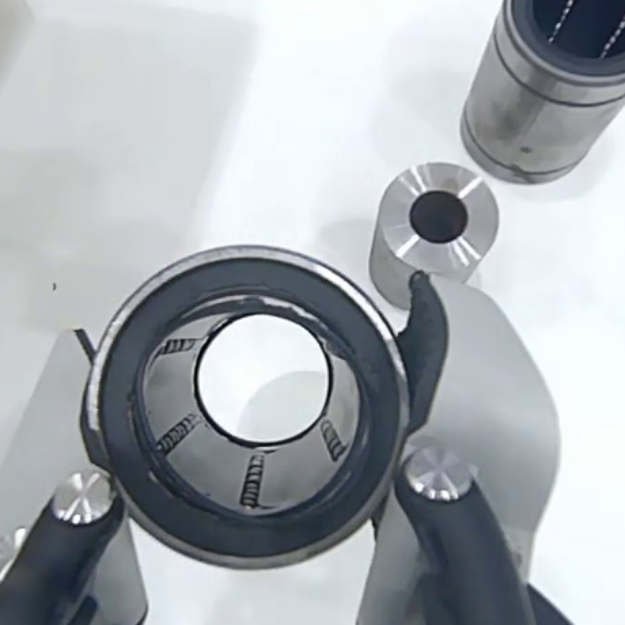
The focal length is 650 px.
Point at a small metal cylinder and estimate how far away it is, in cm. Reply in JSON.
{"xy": [434, 228], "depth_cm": 21.2}
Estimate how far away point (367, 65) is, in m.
0.27
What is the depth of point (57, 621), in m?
0.08
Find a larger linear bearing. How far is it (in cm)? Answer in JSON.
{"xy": [565, 59], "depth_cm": 18.9}
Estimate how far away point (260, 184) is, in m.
0.27
